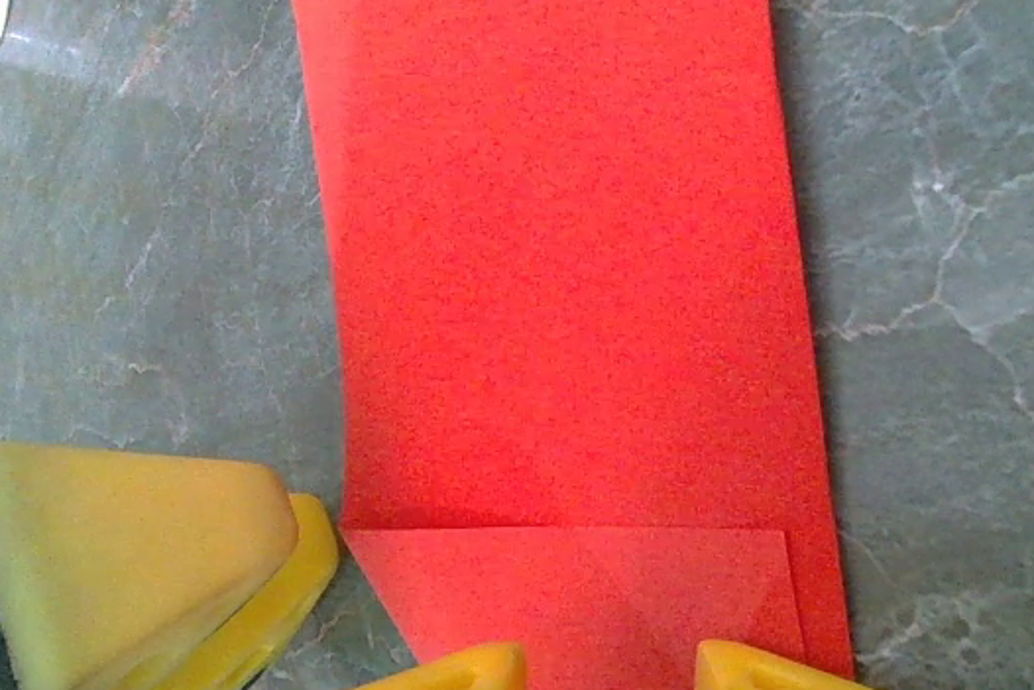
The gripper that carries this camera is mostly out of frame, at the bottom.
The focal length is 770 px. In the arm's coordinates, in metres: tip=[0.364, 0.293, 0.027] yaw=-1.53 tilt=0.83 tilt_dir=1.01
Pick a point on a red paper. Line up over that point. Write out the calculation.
Red paper: pixel (549, 120)
Spot straight below the gripper: (656, 661)
Error right in the picture ≈ -0.017 m
Error up in the picture ≈ 0.072 m
Picture right, in the arm's axes = (cos(yaw), sin(yaw)) = (cos(-1.53), sin(-1.53)) = (0.041, -0.999)
Picture up, in the arm's axes = (-sin(yaw), cos(yaw)) = (0.999, 0.041)
Move = error right * picture right + error up * picture up = -0.017 * (0.041, -0.999) + 0.072 * (0.999, 0.041) = (0.071, 0.020) m
Target = tip + move = (0.364, 0.293) + (0.071, 0.020) = (0.435, 0.313) m
Length of the move = sqrt(0.071^2 + 0.020^2) = 0.074 m
Lined up to begin with (within 0.02 m)? 0.074 >= 0.02, so no
